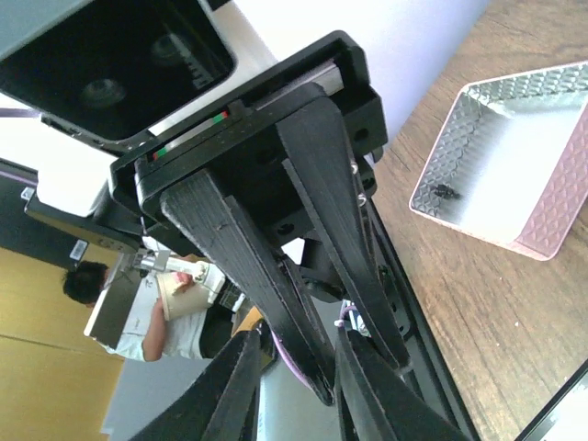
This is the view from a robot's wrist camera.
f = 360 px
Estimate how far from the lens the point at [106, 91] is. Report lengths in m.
I'd say 0.079 metres.
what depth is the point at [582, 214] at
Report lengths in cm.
It's 31.4 centimetres away.
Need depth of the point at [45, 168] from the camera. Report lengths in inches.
The depth is 12.7 inches.
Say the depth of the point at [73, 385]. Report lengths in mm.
Looks like 2317 millimetres.
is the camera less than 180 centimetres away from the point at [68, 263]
yep
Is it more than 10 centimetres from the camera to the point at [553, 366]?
yep
